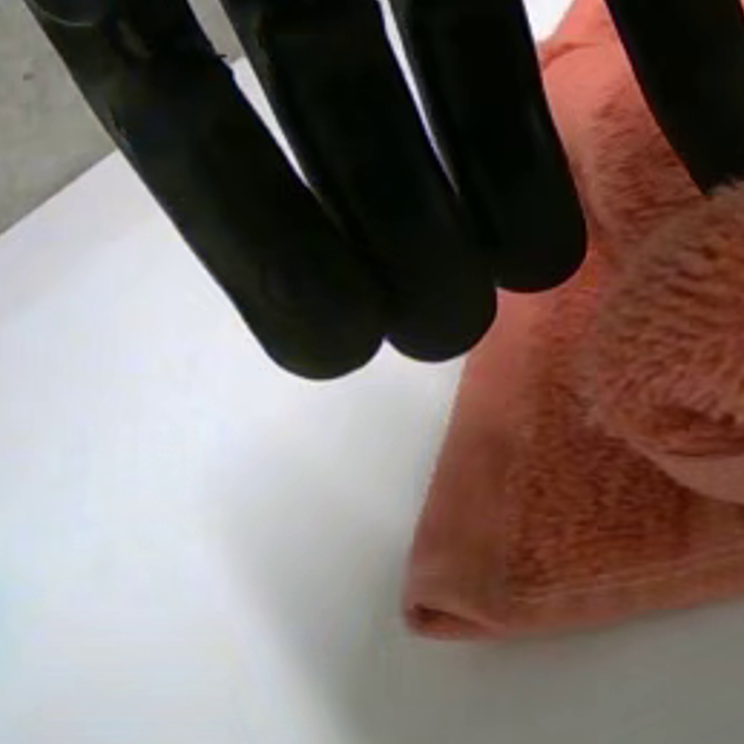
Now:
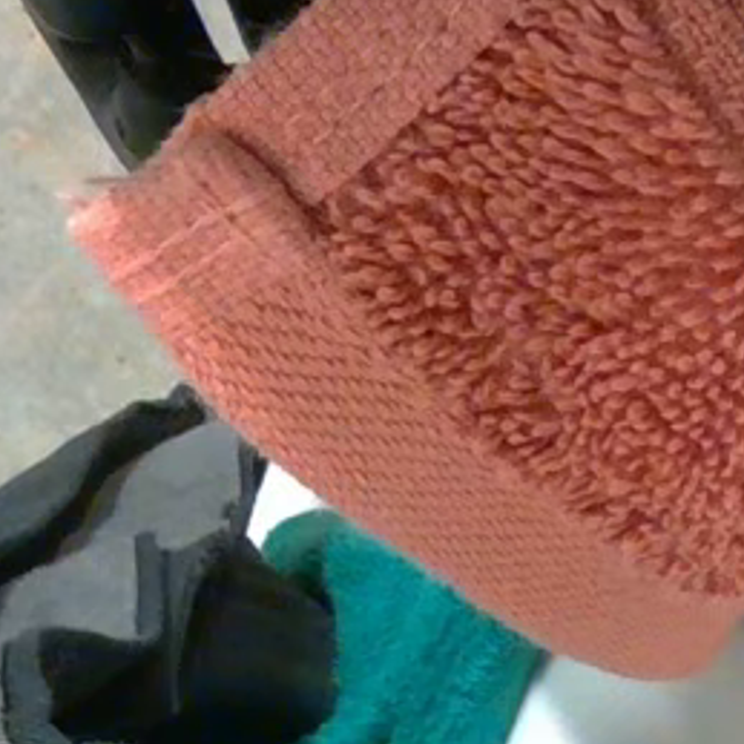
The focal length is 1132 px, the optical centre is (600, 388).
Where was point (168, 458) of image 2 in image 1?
out of view
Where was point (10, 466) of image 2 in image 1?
out of view
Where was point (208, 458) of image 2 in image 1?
out of view
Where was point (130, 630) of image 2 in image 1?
out of view
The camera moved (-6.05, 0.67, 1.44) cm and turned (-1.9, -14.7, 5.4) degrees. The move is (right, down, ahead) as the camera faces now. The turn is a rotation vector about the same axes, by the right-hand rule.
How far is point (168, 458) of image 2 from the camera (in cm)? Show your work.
In image 1: out of view, so can't triangulate
Depth ≈ 28.5 cm
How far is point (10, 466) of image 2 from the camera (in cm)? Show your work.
In image 1: out of view, so can't triangulate
Depth ≈ 55.6 cm
